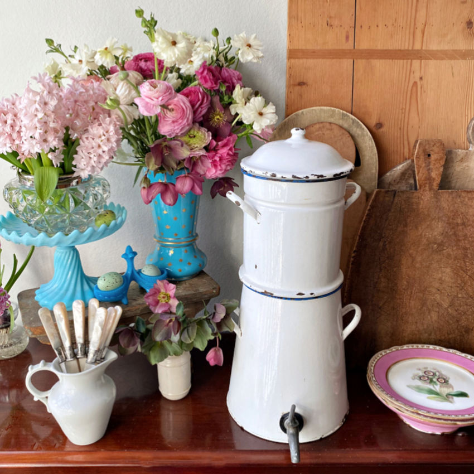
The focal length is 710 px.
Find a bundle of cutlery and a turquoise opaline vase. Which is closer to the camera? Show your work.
Bundle of cutlery: at (95, 333), depth ≈ 100.3 cm
Turquoise opaline vase: at (177, 234), depth ≈ 115.8 cm
Comparison: 100.3 < 115.8
Answer: bundle of cutlery
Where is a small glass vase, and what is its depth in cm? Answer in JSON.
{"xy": [60, 203], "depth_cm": 105.6}
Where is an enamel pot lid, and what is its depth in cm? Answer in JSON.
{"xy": [296, 160], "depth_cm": 93.8}
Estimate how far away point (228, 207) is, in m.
1.26
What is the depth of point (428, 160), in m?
1.12
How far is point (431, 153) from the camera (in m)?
1.12
